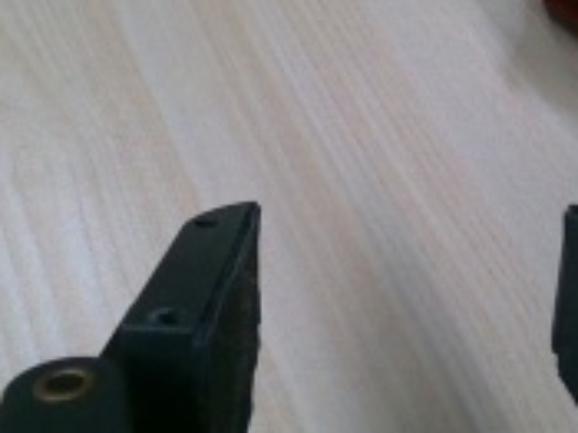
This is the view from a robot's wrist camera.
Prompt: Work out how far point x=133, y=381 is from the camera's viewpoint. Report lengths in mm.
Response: 74 millimetres.

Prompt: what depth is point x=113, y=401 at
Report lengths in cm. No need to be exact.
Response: That's 7 centimetres.

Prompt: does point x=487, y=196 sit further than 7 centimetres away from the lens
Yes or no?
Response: yes

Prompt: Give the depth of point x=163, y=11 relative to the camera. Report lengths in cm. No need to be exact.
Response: I'd say 19 centimetres.

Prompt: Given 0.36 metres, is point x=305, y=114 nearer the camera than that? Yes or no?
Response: yes

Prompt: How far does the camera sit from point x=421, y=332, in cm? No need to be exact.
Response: Around 15 centimetres.

